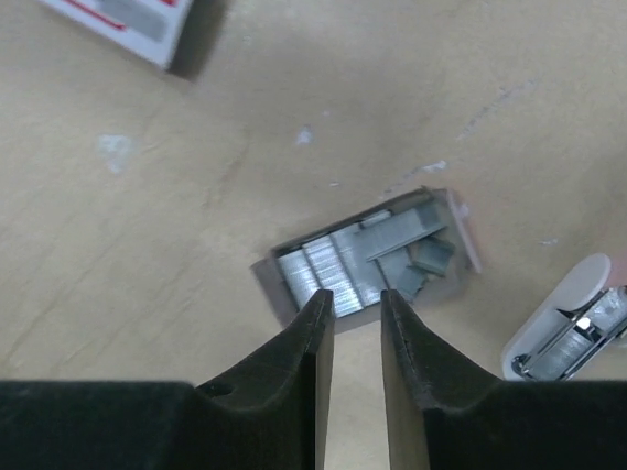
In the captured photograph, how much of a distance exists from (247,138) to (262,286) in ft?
0.21

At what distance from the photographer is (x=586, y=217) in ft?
0.59

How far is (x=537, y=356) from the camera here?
18.2 cm

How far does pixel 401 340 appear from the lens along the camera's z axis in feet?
0.32

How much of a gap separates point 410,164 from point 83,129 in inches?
5.60

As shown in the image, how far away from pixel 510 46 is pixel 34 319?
9.81 inches

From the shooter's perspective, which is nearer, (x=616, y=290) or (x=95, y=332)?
(x=616, y=290)

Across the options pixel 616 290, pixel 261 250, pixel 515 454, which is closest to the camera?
pixel 515 454

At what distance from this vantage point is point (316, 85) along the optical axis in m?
0.19

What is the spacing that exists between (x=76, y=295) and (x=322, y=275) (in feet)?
0.40

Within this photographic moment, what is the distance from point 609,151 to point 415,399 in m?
0.15

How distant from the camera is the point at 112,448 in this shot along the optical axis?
3.3cm

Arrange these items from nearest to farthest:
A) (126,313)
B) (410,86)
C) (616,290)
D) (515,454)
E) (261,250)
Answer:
(515,454) < (616,290) < (410,86) < (261,250) < (126,313)

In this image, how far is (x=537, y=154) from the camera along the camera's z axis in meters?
0.18

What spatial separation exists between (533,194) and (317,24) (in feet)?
0.35

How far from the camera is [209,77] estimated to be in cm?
20.1

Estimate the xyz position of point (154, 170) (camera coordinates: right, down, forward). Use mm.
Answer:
(-68, -28, 216)

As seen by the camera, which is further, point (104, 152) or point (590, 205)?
point (104, 152)

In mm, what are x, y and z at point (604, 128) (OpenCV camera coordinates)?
(110, -40, 171)

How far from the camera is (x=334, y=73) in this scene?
0.621 feet

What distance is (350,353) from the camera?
0.21 meters

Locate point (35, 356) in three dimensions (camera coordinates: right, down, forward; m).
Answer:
(-0.139, 0.061, 0.253)
